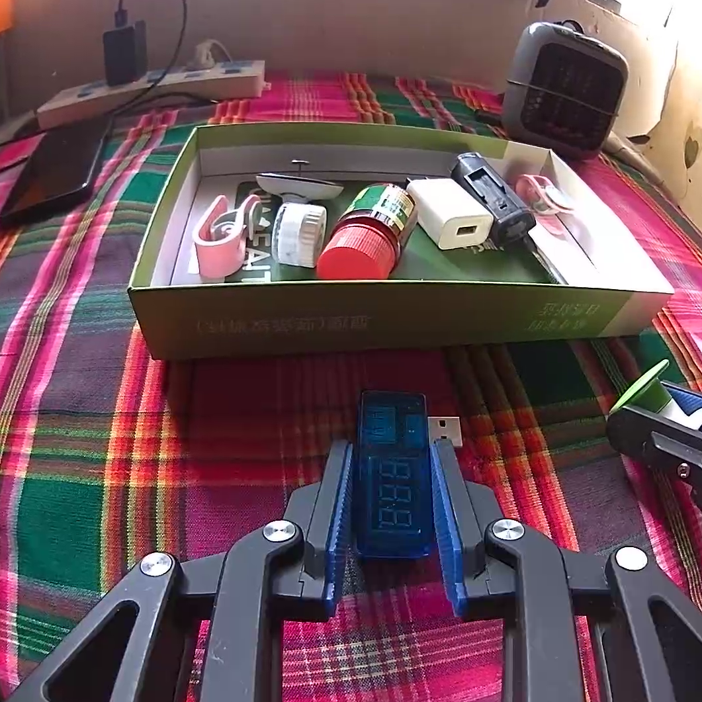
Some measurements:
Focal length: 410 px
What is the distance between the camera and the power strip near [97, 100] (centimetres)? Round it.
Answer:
27 centimetres
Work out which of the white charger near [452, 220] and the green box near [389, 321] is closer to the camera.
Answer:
the green box
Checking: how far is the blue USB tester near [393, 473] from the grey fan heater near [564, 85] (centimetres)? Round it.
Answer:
38 centimetres
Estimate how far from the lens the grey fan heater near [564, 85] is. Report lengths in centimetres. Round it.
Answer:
30 centimetres
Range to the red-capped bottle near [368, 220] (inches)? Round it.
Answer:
6 inches
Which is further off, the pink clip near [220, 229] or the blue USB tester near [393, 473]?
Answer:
the pink clip
